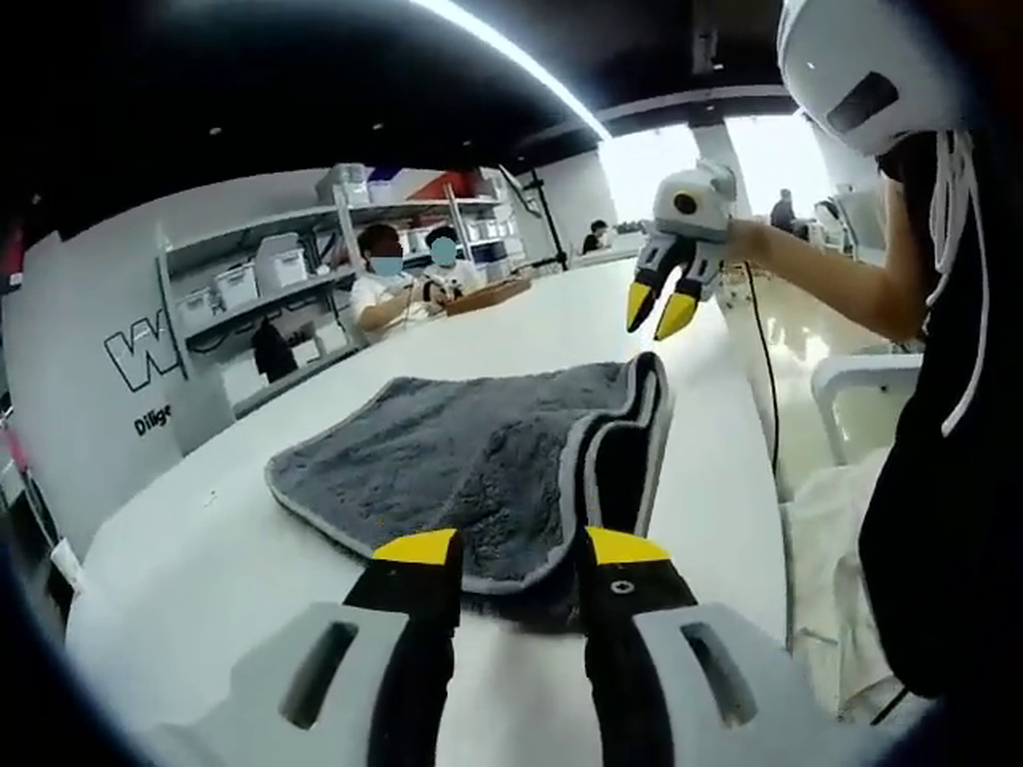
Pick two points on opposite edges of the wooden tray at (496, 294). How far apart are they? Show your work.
True size ≈ 38.8 cm
Edge pixels: (446, 312), (530, 280)
Size in pixels = √((530 - 446)² + (312 - 280)²) = 90 px
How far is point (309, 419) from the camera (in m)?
0.52
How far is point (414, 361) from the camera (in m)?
0.69
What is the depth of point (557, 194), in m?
5.53
